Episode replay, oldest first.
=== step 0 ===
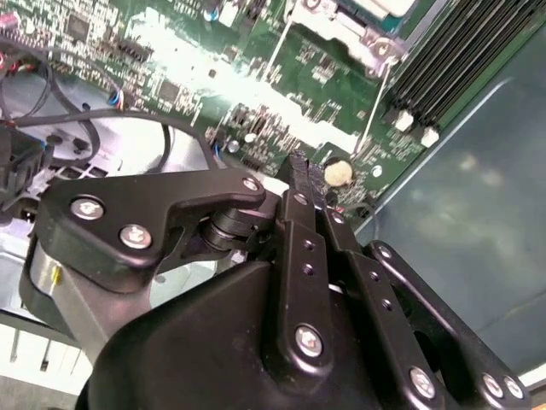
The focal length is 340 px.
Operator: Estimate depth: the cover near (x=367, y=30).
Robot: 18 centimetres
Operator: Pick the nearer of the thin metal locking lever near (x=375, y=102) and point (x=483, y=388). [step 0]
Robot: point (x=483, y=388)
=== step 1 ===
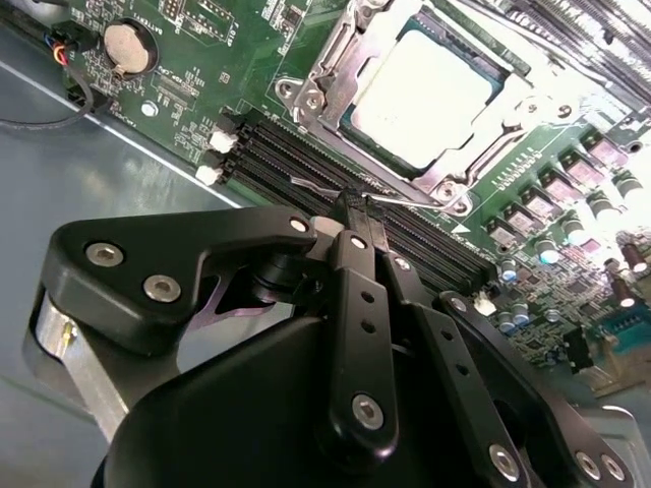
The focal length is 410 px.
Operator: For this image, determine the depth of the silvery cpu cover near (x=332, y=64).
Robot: 15 centimetres
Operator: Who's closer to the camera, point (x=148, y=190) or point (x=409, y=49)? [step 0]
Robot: point (x=148, y=190)
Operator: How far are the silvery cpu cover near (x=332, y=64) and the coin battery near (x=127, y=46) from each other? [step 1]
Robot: 9 centimetres
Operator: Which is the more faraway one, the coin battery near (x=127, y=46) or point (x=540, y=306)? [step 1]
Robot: point (x=540, y=306)
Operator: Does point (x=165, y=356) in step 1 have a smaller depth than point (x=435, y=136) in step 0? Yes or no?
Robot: yes
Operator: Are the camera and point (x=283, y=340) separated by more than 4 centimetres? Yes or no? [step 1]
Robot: yes
